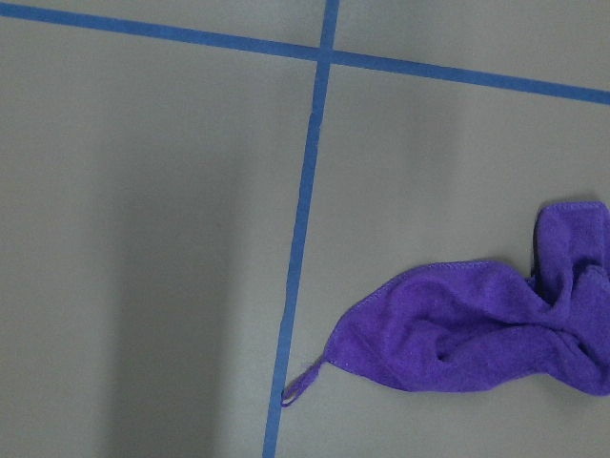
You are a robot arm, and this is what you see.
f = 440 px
How far is the surface at x=442, y=108 from where the picture was taken, in centimetres?
That's 33.6 cm.
How far is the surface at x=540, y=400 from where the picture was taken, in centimetres?
That's 35.1 cm.
How far is the surface at x=226, y=163 from where the picture was taken, in centimetres?
That's 33.5 cm.
How far is the surface at x=328, y=398 from where the picture was taken, in centimetres?
That's 34.5 cm.
How far is the surface at x=155, y=152 from where the picture was taken, in centimetres?
That's 33.4 cm.
How far is the surface at x=355, y=126 from where the picture was taken, in centimetres?
That's 33.6 cm.
Find the real distance, not the image one, between the surface at x=355, y=126 and the surface at x=328, y=398. (Unit: centimetres)
Roughly 21.2 cm.
Is the surface at x=367, y=405 out past 60 cm from the camera? (Y/N)
N
